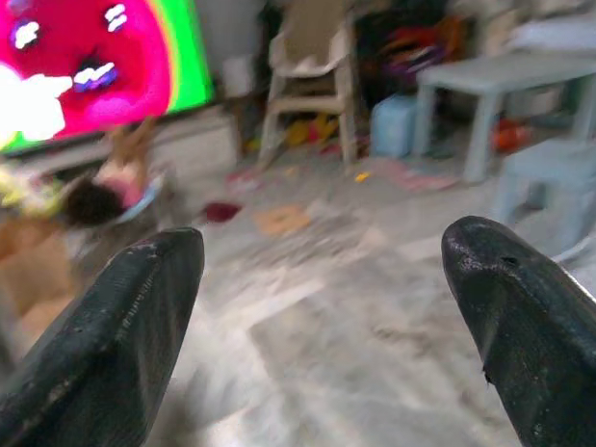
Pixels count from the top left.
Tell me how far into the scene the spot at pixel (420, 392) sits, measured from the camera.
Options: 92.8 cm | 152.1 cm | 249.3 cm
92.8 cm
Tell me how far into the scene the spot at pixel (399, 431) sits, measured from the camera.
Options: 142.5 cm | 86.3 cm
86.3 cm
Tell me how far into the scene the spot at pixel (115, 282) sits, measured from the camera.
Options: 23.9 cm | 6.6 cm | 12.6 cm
6.6 cm
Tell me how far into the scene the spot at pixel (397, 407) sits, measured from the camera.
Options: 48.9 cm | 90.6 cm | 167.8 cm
90.6 cm
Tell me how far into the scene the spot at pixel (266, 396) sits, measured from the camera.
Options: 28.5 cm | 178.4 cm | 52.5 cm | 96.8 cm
96.8 cm
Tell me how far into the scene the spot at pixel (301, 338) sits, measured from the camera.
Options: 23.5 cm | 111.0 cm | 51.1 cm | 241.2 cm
111.0 cm
